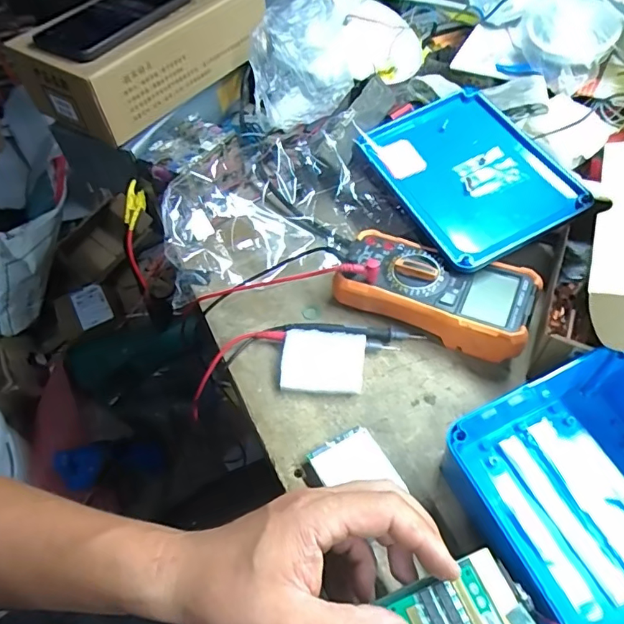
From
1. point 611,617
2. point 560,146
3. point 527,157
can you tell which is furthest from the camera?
point 560,146

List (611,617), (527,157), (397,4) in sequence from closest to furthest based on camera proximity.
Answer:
(611,617) < (527,157) < (397,4)

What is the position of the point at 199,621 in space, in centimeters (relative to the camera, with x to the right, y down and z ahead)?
(-5.9, 16.2, 25.6)

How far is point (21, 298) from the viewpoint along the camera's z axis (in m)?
1.151

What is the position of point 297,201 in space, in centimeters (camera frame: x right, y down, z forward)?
(-1.5, -12.0, 53.6)

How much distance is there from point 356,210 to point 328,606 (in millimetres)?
372

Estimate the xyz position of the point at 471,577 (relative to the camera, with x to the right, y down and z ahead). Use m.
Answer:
(0.091, 0.151, 0.277)

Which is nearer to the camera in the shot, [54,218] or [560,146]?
[560,146]

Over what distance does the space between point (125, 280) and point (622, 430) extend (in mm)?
1243

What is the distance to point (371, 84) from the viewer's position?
520 mm

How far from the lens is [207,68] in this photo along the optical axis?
0.560 meters

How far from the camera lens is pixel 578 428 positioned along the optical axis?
0.380 metres

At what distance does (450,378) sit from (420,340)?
0.043 meters

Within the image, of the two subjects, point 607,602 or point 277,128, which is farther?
point 277,128

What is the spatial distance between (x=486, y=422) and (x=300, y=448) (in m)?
0.150

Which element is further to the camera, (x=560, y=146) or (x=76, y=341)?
(x=76, y=341)

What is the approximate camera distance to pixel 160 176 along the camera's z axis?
527 millimetres

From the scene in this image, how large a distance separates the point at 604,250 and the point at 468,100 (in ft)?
0.890

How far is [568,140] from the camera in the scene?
0.547 m

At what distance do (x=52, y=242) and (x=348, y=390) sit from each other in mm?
1004

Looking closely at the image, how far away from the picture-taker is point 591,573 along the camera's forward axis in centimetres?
32.8

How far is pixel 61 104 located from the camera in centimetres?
53.9

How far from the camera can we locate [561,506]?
1.150 feet
